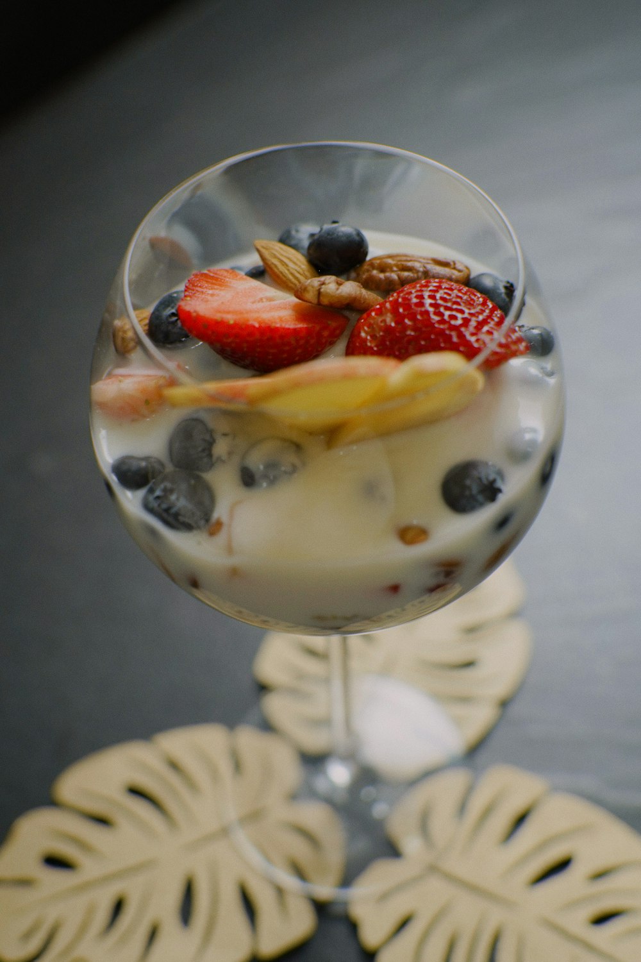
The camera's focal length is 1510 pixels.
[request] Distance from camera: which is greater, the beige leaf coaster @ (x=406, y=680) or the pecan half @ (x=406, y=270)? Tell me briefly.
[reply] the beige leaf coaster
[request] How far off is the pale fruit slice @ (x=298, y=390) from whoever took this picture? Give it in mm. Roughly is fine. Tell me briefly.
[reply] Roughly 301 millimeters.
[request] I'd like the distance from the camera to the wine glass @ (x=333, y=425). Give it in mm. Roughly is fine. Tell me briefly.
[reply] Maybe 311 millimeters.
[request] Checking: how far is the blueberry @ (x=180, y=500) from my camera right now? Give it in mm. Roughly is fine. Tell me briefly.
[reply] 328 millimeters from the camera.
